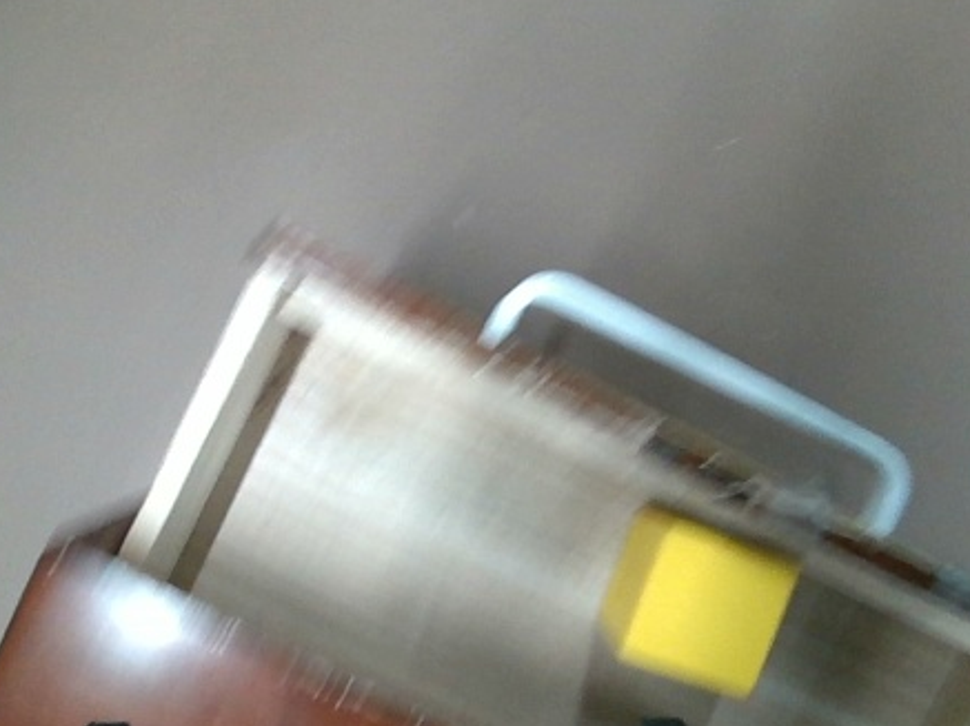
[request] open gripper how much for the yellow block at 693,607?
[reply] The estimated width of the yellow block at 693,607 is 5.9 cm.
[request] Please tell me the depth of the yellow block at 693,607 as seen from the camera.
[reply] The yellow block at 693,607 has a depth from the camera of 30.3 cm.
